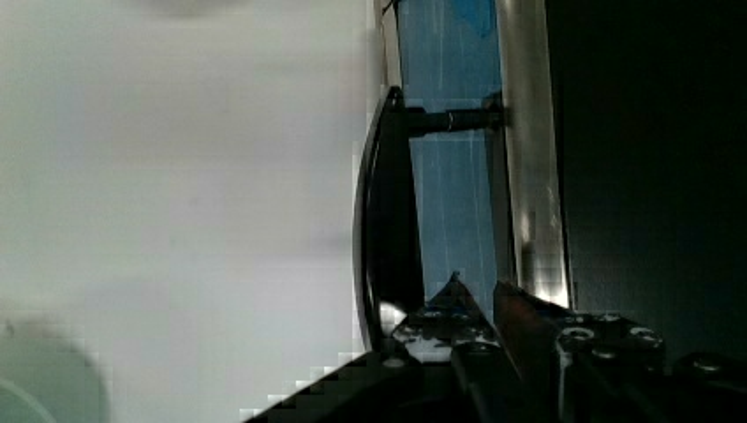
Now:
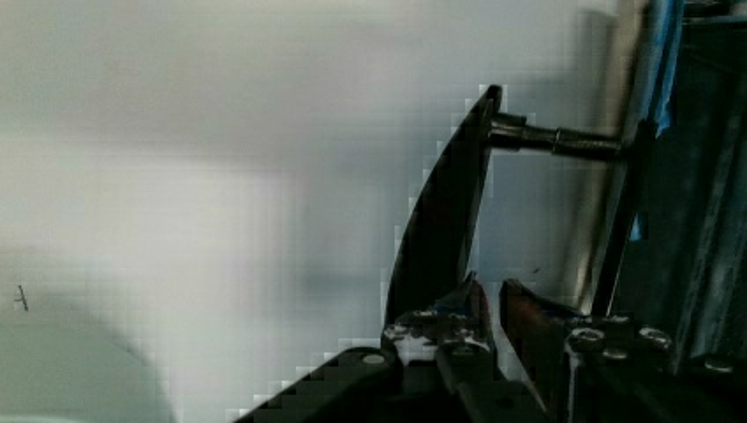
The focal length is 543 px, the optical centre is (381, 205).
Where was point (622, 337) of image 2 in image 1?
on the gripper
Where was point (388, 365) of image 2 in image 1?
on the gripper
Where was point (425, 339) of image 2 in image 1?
on the gripper
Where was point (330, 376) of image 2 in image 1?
on the gripper
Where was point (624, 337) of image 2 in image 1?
on the gripper
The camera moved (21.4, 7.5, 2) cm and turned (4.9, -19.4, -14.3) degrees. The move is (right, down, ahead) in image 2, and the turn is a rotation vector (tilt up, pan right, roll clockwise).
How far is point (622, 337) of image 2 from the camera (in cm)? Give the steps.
In image 1: it moves with the camera, so can't triangulate
Estimated depth ≈ 12.0 cm
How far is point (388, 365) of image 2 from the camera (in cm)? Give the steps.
In image 1: it moves with the camera, so can't triangulate
Estimated depth ≈ 11.0 cm
